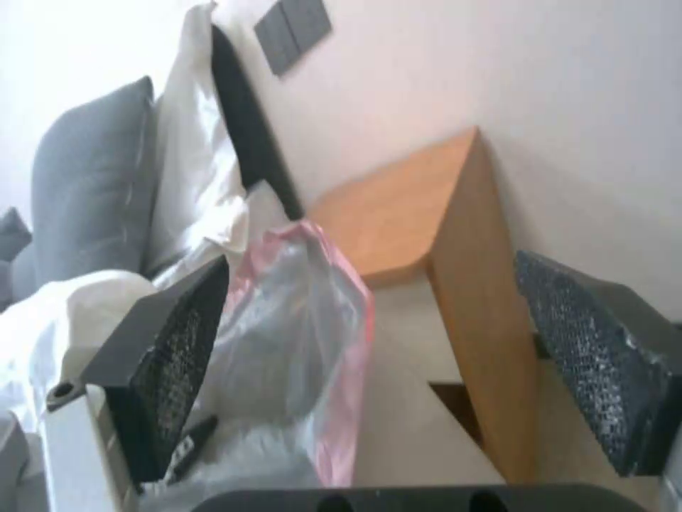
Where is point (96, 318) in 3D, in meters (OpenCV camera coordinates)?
(-0.320, 0.062, 0.445)

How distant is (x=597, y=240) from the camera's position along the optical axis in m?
0.611

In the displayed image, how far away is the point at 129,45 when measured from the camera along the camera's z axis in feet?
3.212

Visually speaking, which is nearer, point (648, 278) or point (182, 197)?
point (648, 278)

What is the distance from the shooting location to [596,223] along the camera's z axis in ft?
1.967

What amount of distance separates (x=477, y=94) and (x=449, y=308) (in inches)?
12.81

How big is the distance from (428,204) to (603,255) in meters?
0.371

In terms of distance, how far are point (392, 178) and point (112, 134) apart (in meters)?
0.556

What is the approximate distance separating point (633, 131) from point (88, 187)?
0.937 meters

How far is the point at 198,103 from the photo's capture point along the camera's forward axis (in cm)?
77.9

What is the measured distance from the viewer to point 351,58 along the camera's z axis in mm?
685

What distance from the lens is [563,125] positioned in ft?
1.825

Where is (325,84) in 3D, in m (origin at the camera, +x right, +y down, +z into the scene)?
(-0.035, -0.275, 0.738)

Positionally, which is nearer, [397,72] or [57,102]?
[397,72]

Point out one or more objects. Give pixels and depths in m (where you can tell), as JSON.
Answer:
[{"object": "table", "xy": [405, 205], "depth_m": 0.540}, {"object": "garbage bag", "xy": [284, 334]}]

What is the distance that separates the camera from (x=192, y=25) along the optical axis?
0.763m

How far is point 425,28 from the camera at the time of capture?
59.4 centimetres
